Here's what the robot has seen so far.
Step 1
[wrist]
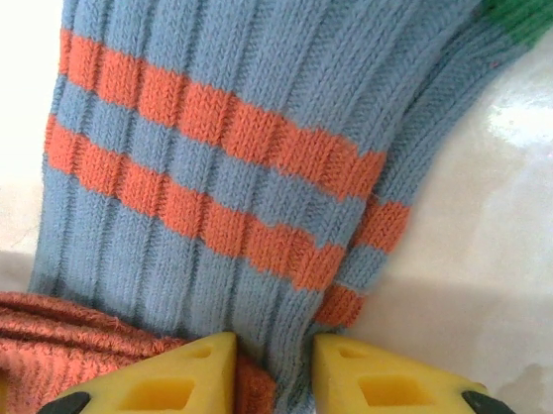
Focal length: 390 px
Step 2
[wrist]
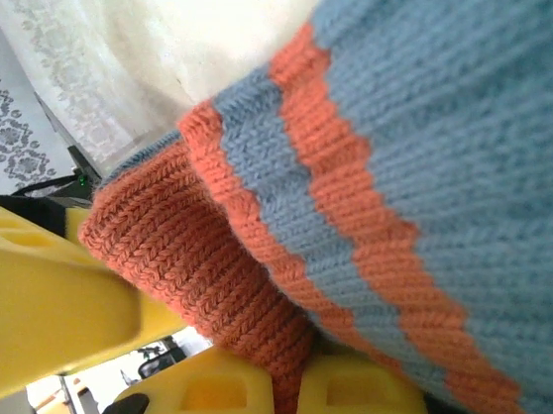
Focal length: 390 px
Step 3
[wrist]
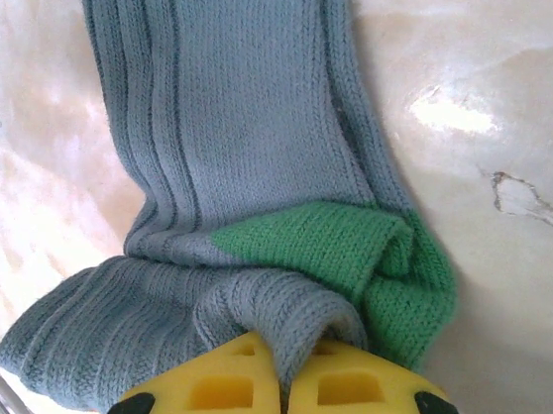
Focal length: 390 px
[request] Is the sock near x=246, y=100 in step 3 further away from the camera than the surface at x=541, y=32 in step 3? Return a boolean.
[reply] True
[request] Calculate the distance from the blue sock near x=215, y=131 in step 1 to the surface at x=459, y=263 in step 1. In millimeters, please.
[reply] 56
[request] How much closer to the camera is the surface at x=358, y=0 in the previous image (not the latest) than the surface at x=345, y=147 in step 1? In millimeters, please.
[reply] 28
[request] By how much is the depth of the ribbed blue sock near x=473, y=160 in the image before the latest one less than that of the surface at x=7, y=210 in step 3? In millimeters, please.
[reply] 170
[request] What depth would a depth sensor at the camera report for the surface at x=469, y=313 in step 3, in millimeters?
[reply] 84
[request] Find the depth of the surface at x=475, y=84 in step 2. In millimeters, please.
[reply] 39
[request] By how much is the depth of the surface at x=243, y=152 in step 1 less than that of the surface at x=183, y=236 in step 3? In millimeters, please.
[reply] 30
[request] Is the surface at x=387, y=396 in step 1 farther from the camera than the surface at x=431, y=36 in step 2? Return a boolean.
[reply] True
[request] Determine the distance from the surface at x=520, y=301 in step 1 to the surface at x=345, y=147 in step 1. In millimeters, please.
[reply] 47
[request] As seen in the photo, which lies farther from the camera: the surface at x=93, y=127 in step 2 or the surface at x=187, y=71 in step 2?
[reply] surface at x=93, y=127 in step 2
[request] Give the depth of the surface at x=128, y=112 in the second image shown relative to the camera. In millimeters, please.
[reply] 171
